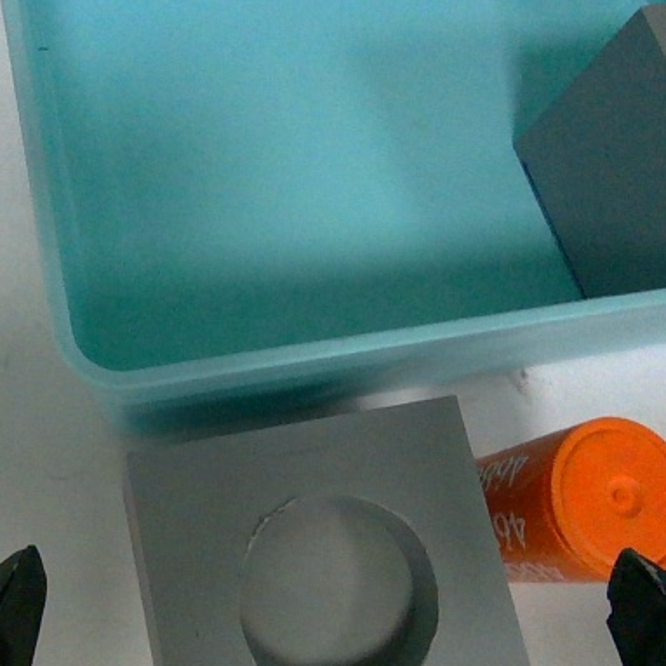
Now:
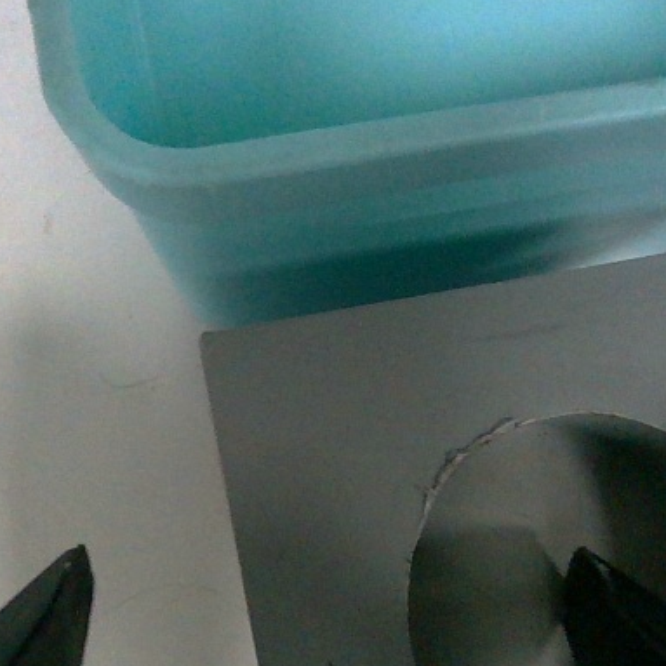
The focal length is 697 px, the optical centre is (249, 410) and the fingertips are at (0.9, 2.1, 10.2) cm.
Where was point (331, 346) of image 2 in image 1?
[199, 461]
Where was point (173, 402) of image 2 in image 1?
[94, 489]
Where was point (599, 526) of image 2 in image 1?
[349, 551]
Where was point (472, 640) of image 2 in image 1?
[275, 623]
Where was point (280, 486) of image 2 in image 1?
[168, 537]
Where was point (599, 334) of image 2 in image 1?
[341, 453]
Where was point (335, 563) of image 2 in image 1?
[199, 578]
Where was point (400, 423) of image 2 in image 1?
[235, 501]
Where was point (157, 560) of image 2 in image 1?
[81, 601]
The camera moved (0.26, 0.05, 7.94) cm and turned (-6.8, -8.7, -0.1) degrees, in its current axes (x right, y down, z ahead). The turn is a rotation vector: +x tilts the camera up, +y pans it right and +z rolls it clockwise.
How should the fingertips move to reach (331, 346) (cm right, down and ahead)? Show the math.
Match in image 1: (199, 461)
Lens distortion: small
With the camera's turn undone = (199, 461) rotated by (6.8, 8.7, 0.1) degrees = (305, 378)
Shift in y = 378 - 346 = 32 px
Pixels from centre = 378 - 410 = -32 px
Depth = (focal length * move down - pixels from centre * move ahead) / shift = (697 * 0.05 - (-32) * 7.94) / 32 = (34.85 - (-254.08)) / 32 = 288.93 / 32 = 9.0 cm
Right of the camera = (x - centre x) * depth / focal length = (331 - 249) * 9.0 / 697 = 1.1 cm
Down from the camera = (y - centre y) * depth / focal length = (346 - 410) * 9.0 / 697 = -0.8 cm
From the fingertips = (right, down, depth) - fingertips = (1.1, -0.8, 9.0) - (0.9, 2.1, 10.2) = (0.2, -2.9, -1.2) cm
Between the fingers? no
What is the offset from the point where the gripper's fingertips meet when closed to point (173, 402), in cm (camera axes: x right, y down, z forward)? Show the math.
Match in image 1: (94, 489)
Lens distortion: small
With the camera's turn undone = (94, 489) rotated by (6.8, 8.7, 0.1) degrees = (203, 405)
Shift in x = 203 - 173 = 30 px
Pixels from centre = 203 - 249 = -46 px
Depth = (focal length * move right - pixels from centre * move ahead) / shift = (697 * 0.26 - (-46) * 7.94) / 30 = (181.22 - (-365.24)) / 30 = 546.46 / 30 = 18.2 cm
Right of the camera = (x - centre x) * depth / focal length = (173 - 249) * 18.2 / 697 = -2.0 cm
Down from the camera = (y - centre y) * depth / focal length = (402 - 410) * 18.2 / 697 = -0.2 cm
From the fingertips = (right, down, depth) - fingertips = (-2.0, -0.2, 18.2) - (0.9, 2.1, 10.2) = (-2.9, -2.3, 8.0) cm
Between the fingers? no
